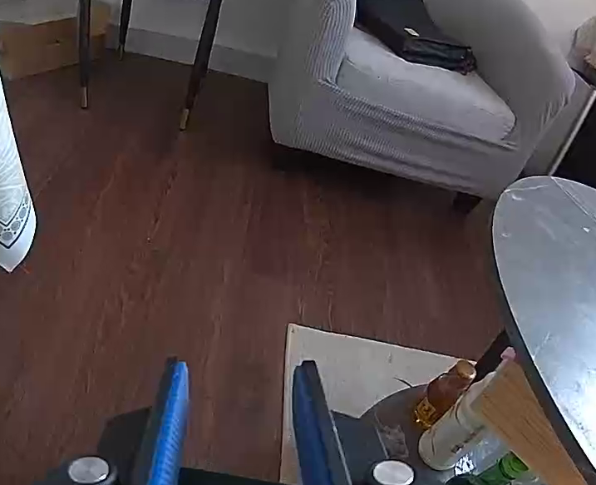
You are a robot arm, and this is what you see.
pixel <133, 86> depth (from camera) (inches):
59
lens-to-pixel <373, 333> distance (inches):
40
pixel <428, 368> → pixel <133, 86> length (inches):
47
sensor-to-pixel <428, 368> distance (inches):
38
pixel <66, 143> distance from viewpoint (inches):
46
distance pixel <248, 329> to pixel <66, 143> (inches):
27
